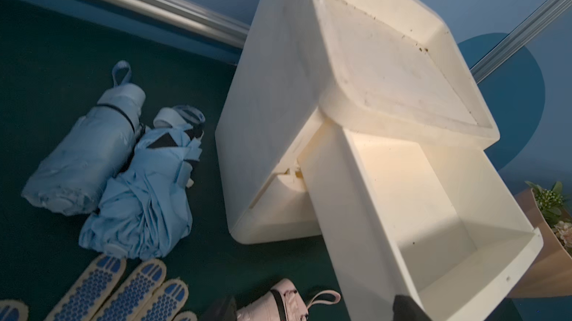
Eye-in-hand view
Lateral offset, tool tip to the light blue umbrella seen at 64,188? -> 22.0 cm to the left.
How far ahead along the tool axis is the light blue umbrella seen at 64,188 from the TCP? -> 12.1 cm.
